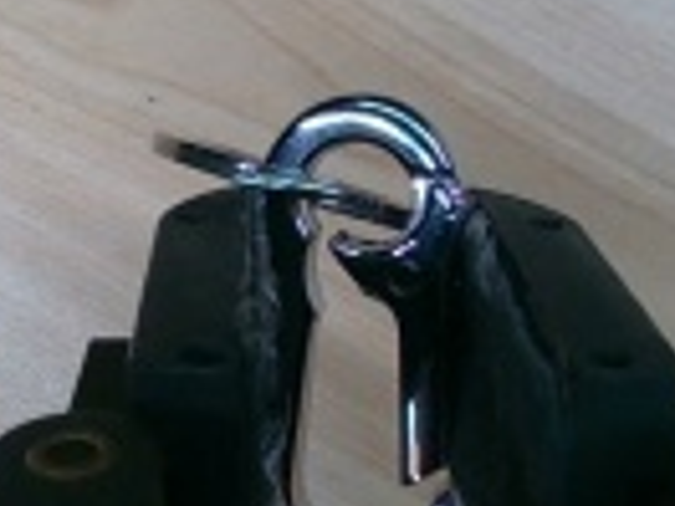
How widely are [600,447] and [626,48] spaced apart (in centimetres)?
10.1

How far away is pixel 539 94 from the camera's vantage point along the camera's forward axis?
16.5 cm

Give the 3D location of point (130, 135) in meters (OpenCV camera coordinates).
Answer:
(-0.032, -0.018, 0.168)

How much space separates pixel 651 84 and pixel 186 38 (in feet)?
0.226

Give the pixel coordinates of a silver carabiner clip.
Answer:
(391, 375)

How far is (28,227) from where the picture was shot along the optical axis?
0.169 m

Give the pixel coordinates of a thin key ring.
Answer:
(212, 161)

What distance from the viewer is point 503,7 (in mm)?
165

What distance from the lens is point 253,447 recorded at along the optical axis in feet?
0.264

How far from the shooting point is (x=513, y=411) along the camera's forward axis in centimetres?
8.6

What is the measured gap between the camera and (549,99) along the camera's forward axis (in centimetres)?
16.5

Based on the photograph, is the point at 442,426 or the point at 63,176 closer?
the point at 442,426

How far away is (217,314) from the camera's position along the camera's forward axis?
0.084 m

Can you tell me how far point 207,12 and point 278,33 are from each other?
11mm

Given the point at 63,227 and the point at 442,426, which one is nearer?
the point at 442,426

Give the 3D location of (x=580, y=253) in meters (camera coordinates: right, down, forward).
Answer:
(0.020, 0.000, 0.093)

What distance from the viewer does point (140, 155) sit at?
0.168 meters
